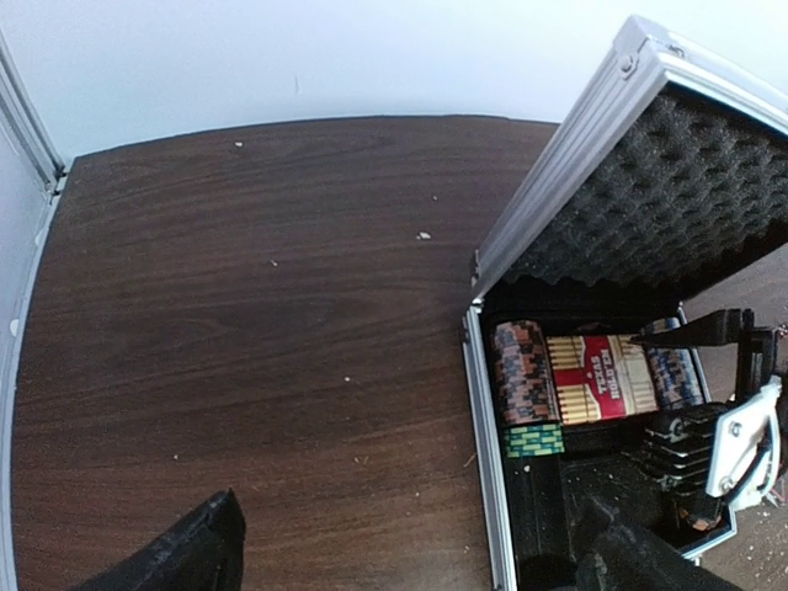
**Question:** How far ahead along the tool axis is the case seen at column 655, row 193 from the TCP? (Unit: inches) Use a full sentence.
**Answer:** The case seen at column 655, row 193 lies ahead of the gripper tips, along the gripper axis, by 5.1 inches.

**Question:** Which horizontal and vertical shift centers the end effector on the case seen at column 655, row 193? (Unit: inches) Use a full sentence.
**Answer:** In the wrist camera view, aligning the jaws with the case seen at column 655, row 193 takes a move of 5.0 inches right and 2.6 inches up.

